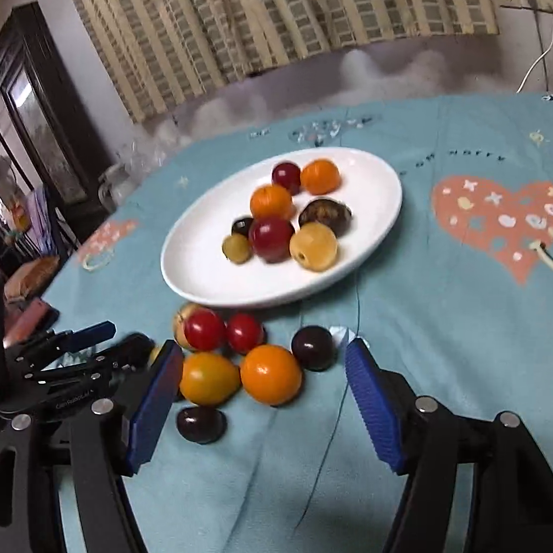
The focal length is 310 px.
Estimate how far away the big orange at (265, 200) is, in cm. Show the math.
Real size ~ 4.3 cm
Edges: (250, 200), (292, 202)
Size in pixels = sqrt((292 - 250)**2 + (202 - 200)**2) = 42 px
Distance from the camera = focal length * real size / size in pixels = 310 * 4.3 / 42 = 31.7 cm
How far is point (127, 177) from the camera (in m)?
1.010
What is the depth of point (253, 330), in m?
0.215
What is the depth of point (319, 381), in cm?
18.5
